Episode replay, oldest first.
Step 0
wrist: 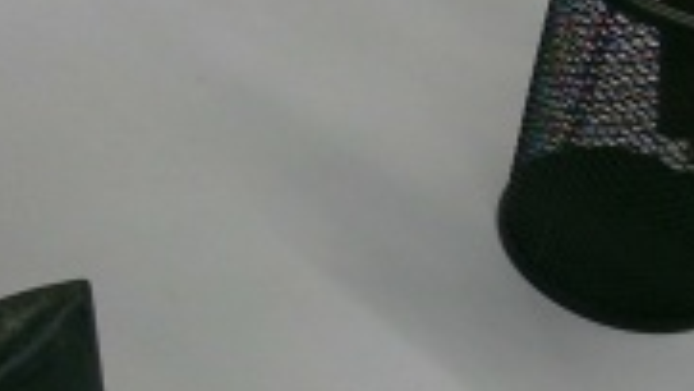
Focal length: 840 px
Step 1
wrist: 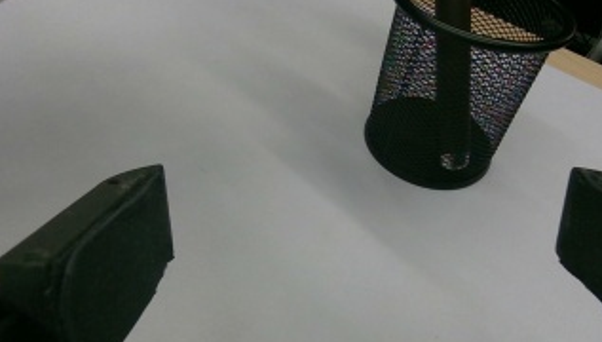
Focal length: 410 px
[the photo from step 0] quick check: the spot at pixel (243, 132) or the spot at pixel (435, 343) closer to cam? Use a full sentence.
In the comparison between the spot at pixel (243, 132) and the spot at pixel (435, 343), the closer to the camera is the spot at pixel (435, 343).

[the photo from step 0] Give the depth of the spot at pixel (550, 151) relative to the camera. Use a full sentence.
The spot at pixel (550, 151) is at a depth of 224 mm.

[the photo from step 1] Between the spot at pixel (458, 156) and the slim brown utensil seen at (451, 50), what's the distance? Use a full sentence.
Taking depth into account, the spot at pixel (458, 156) and the slim brown utensil seen at (451, 50) are 68 mm apart.

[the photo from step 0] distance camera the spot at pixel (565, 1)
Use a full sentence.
The distance from the camera to the spot at pixel (565, 1) is 206 mm.

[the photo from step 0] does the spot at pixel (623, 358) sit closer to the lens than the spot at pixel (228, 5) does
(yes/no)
yes

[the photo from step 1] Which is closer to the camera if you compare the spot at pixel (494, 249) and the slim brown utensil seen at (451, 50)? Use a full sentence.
Of the two, the spot at pixel (494, 249) and the slim brown utensil seen at (451, 50), the one nearest the camera is the slim brown utensil seen at (451, 50).

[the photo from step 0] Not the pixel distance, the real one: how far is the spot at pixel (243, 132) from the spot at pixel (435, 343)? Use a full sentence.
The segment joining the spot at pixel (243, 132) and the spot at pixel (435, 343) has a length of 111 mm.

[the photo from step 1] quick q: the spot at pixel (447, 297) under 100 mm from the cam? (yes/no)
no

